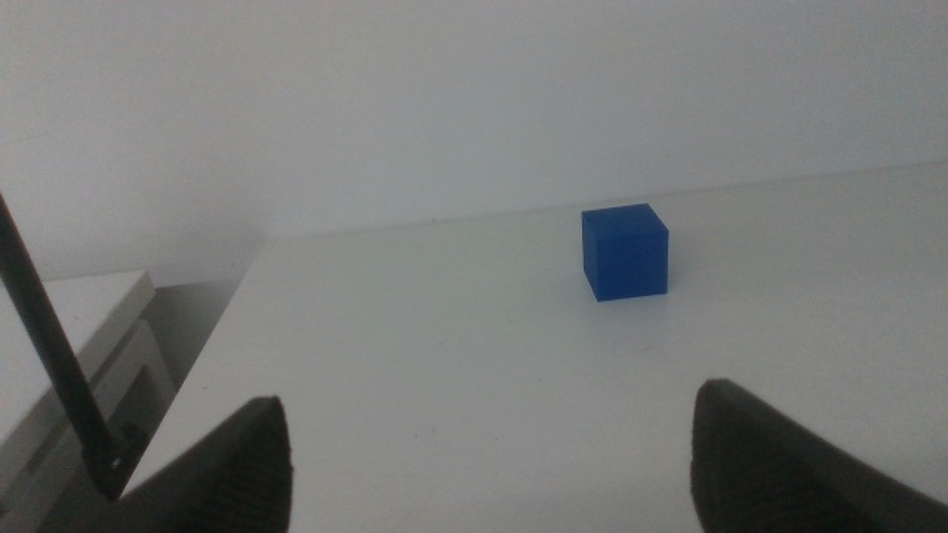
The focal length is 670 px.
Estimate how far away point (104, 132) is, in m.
0.614
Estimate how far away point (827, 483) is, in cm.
8.0
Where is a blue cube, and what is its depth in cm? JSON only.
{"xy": [624, 230], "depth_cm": 47.2}
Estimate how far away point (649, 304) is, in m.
0.483
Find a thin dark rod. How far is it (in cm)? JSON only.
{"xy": [21, 279], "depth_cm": 42.3}
